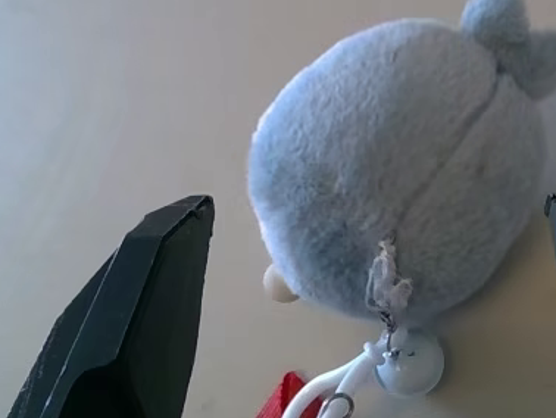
From the camera's point of view, which is nearer: pixel column 336, row 206 or pixel column 24, row 61?
=> pixel column 336, row 206
From this vantage point, how far off is pixel column 209, row 84, in mm? Roughly is fine.
=> 271
What's the distance from my viewpoint to pixel column 184, row 62, in mm? Roughly is fine.
=> 286
how far between pixel column 24, row 59 and pixel column 336, row 206
Measure in mm. Roughly is fine.
=> 273
